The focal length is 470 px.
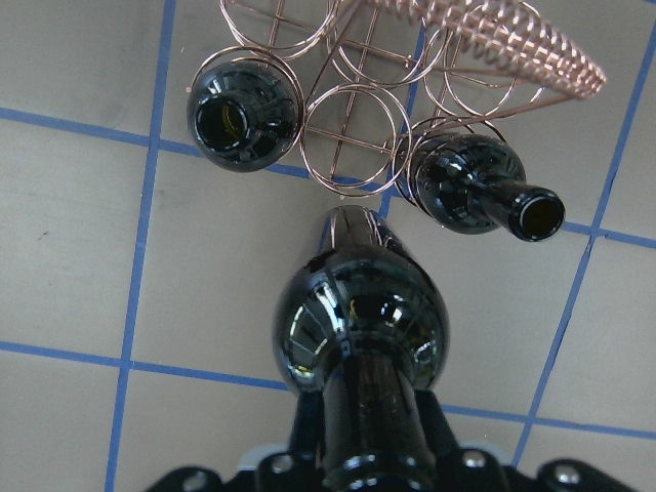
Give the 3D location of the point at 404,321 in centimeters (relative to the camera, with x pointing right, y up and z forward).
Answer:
(2.6, -2.9, 17.3)

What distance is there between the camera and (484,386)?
56.0 cm

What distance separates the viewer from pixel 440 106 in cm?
47.0

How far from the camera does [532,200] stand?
245 mm

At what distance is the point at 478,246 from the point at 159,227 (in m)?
0.337

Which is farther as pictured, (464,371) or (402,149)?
(464,371)

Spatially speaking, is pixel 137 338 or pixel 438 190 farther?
pixel 137 338

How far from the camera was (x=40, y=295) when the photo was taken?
19.17 inches

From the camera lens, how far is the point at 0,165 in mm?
453

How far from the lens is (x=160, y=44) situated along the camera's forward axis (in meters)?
0.440

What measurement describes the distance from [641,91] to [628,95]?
0.55 inches

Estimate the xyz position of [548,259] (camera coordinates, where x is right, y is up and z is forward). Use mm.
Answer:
(240, -19, 528)

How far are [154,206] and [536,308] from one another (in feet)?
1.416

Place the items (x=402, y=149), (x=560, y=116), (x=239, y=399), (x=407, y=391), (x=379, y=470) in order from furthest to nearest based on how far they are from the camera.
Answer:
1. (x=239, y=399)
2. (x=560, y=116)
3. (x=402, y=149)
4. (x=407, y=391)
5. (x=379, y=470)

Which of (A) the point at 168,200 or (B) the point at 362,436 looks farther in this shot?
(A) the point at 168,200

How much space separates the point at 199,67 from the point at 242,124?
0.268m

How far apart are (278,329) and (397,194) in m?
0.326

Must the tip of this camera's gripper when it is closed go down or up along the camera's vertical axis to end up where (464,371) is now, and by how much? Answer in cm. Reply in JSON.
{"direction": "down", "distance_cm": 9.0}

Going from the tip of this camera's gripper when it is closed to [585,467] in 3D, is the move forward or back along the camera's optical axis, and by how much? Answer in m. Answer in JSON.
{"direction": "back", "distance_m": 0.054}

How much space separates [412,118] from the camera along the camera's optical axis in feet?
1.562

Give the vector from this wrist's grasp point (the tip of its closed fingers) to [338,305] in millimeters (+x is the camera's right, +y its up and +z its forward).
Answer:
(-9, 37, 16)

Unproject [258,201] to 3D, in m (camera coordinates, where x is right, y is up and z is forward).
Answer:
(-0.077, 0.042, 0.483)

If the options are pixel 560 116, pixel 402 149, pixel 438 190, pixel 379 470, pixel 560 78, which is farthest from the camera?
pixel 560 116

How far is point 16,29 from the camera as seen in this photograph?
1.397 feet

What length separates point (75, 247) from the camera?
478mm

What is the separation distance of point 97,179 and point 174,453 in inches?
12.55

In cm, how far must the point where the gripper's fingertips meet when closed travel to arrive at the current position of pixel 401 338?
3.0
